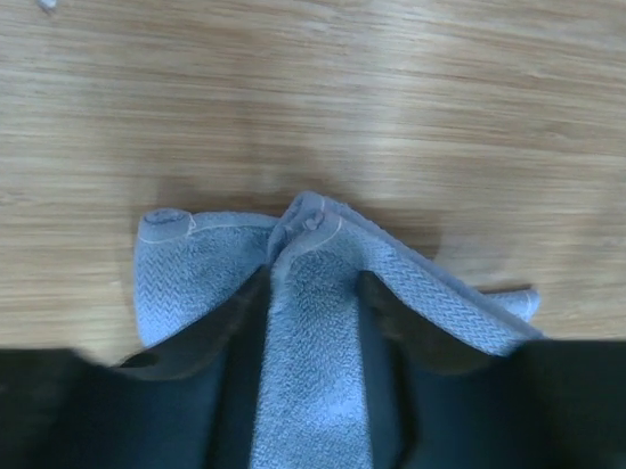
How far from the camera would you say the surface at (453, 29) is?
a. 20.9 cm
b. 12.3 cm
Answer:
b
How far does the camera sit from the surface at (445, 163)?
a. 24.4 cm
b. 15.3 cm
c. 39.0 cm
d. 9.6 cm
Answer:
b
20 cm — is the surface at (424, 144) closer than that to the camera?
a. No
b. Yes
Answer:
b
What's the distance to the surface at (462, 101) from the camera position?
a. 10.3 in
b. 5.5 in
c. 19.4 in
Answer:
b
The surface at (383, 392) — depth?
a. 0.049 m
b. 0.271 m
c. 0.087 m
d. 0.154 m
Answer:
c
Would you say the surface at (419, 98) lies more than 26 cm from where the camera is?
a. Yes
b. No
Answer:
b
